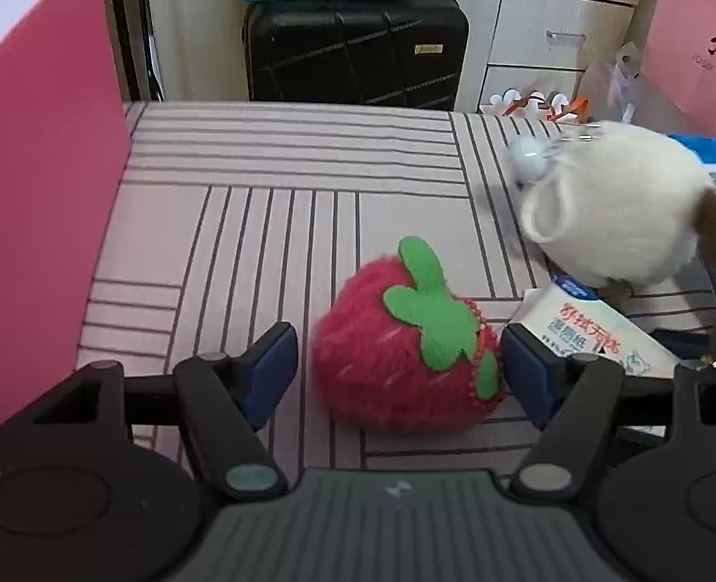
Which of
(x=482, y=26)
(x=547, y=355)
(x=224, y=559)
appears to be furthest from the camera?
(x=482, y=26)

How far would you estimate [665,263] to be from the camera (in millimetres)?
176

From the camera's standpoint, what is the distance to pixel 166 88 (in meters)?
0.924

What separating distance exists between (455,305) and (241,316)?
0.085 meters

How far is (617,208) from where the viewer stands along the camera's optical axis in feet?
0.557

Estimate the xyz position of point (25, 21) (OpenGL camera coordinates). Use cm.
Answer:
(-10.5, 7.7, -11.2)

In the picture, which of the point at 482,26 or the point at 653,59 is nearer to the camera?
the point at 653,59

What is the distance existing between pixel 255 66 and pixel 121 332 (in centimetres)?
62.8

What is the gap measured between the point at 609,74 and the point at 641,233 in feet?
3.205

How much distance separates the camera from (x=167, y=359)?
0.175 metres

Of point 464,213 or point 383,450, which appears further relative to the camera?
point 464,213

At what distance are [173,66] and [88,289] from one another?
871 millimetres

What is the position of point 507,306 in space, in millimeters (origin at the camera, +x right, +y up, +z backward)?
(61, -7, -200)

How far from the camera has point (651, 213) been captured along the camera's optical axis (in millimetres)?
166

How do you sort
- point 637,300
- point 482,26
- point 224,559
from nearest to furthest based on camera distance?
1. point 224,559
2. point 637,300
3. point 482,26

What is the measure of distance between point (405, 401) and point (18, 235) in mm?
126

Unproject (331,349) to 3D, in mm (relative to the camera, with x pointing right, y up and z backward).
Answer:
(-8, -17, -144)

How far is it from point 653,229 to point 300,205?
6.05 inches

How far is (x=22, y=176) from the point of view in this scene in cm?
12.6

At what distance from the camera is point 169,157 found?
24.0cm

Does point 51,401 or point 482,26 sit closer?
point 51,401

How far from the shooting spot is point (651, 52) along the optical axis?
0.753 m

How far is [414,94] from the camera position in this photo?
76.7cm
